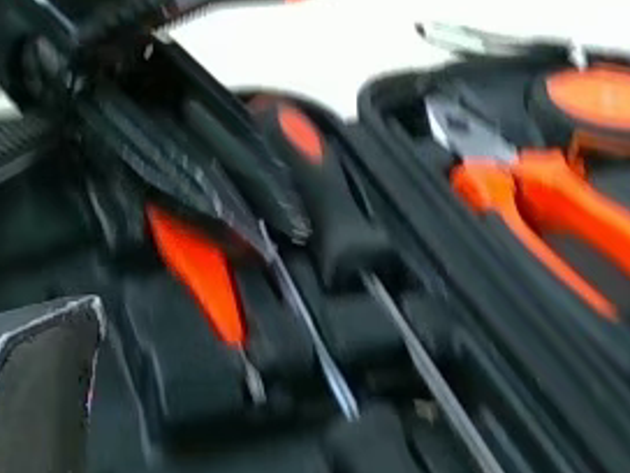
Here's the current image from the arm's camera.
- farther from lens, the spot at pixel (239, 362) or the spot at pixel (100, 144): The spot at pixel (100, 144).
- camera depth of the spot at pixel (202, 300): 24.2 cm.
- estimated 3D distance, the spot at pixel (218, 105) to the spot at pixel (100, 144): 3.7 cm.
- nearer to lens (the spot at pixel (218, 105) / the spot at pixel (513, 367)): The spot at pixel (513, 367).
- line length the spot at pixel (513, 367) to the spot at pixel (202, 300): 8.3 cm.
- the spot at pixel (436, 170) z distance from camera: 30.6 cm.
